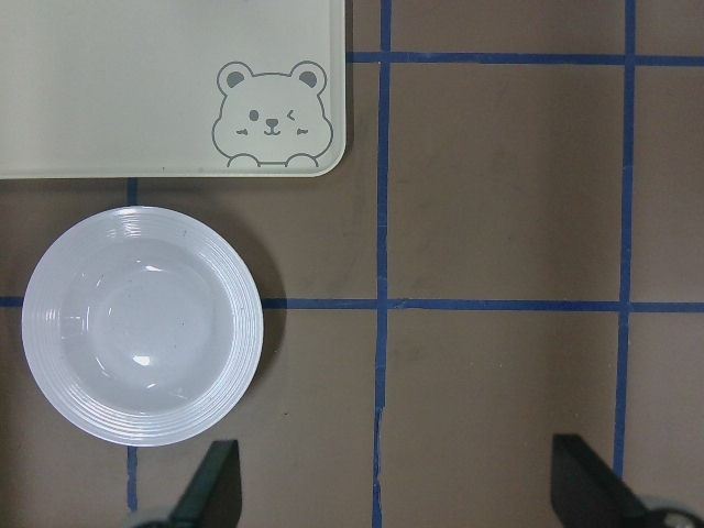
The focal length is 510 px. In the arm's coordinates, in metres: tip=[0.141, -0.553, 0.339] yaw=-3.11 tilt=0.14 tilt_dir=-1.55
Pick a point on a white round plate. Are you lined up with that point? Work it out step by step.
White round plate: at (140, 325)
Spot straight below the gripper: (367, 332)
Error right in the image ≈ -0.223 m
Error up in the image ≈ 0.011 m
Image right, in the arm's axes = (cos(yaw), sin(yaw)) = (cos(-3.11), sin(-3.11)) = (-1.000, -0.032)
Image up, in the arm's axes = (-sin(yaw), cos(yaw)) = (0.032, -1.000)
Move = error right × image right + error up × image up = -0.223 × (-1.000, -0.032) + 0.011 × (0.032, -1.000) = (0.223, -0.004) m
Target = tip + move = (0.141, -0.553) + (0.223, -0.004) = (0.364, -0.557) m
Length of the move = √(0.223² + (-0.004)²) = 0.223 m
Lined up (within 0.02 m)? 0.223 ≥ 0.02, so no
